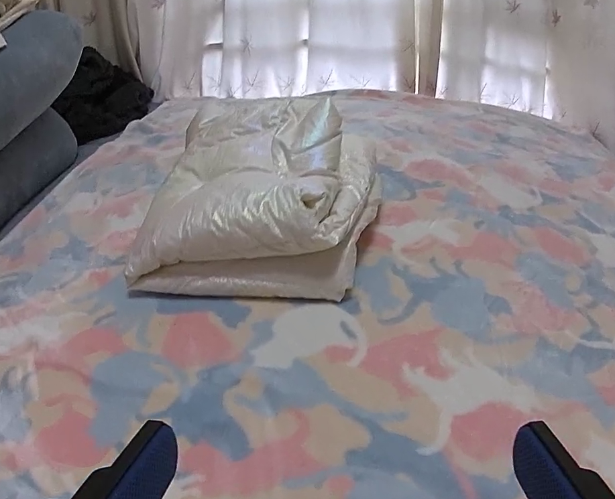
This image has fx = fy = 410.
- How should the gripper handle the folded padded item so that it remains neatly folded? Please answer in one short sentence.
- The gripper should grasp all the folded layers together gently and lift slowly while keeping the item level.
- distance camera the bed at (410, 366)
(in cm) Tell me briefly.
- 37.3 centimetres or so.
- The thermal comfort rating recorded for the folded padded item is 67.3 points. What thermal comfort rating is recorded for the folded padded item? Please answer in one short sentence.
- The recorded thermal comfort rating is 67.3 points.
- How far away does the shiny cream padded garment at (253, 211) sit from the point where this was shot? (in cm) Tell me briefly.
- About 42.5 centimetres.
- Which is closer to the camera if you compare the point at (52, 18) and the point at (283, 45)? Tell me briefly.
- Closer: the point at (52, 18)
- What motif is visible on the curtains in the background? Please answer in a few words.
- Small leaf-like motifs
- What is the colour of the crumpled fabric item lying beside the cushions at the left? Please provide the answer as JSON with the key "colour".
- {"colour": "black"}
